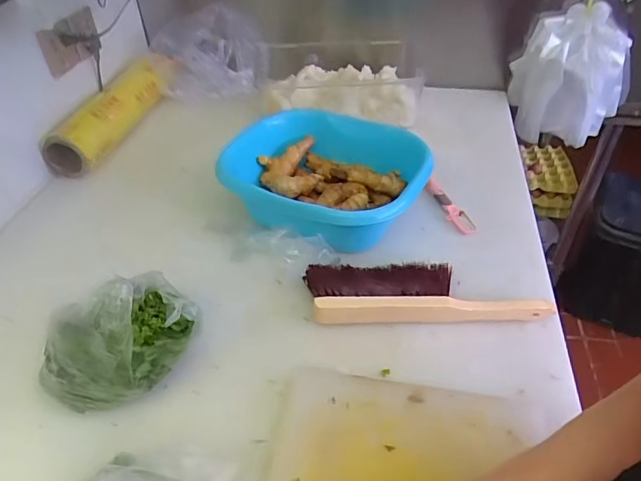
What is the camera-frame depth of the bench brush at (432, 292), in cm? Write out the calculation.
Opposite edges: (312, 306), (552, 302)
Real span parallel to the image plane ≈ 33.8 cm
Span in the image = √((552 − 312)² + (306 − 302)²) = 240 px
Focal length ≈ 500 px
Depth = focal length × real span / span in the image = 500 × 33.8 / 240 = 70.4 cm
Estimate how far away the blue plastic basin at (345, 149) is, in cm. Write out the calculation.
Opposite edges: (229, 142), (411, 205)
Real span parallel to the image plane ≈ 32.7 cm
Span in the image = √((411 − 229)² + (205 − 142)²) = 193 px
Depth = focal length × real span / span in the image = 500 × 32.7 / 193 = 84.7 cm
